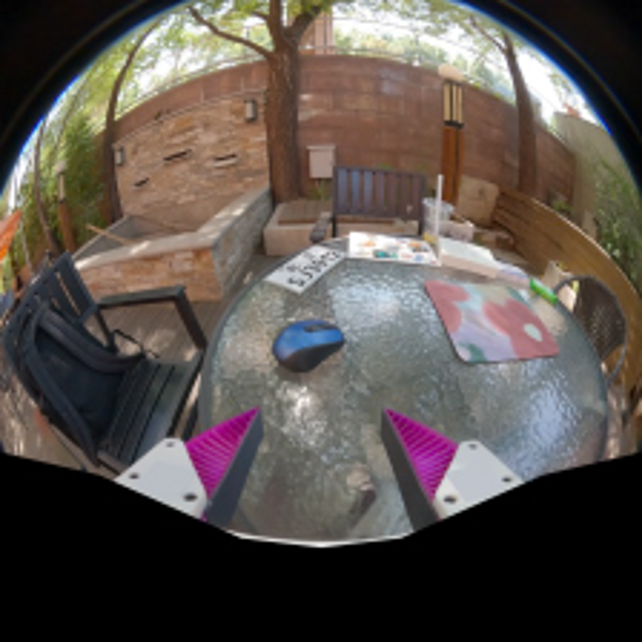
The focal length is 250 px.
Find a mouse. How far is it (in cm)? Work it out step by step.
Pixel: (302, 345)
Edge pixels: (279, 363), (330, 325)
Apparent size = √((330 - 279)² + (363 - 325)²) = 64 px
Physical size ≈ 7.8 cm
Depth = focal length · physical size / apparent size = 250 · 7.8 / 64 = 30.5 cm
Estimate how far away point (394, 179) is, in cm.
105.1
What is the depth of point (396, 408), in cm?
25.2
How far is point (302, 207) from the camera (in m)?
2.495
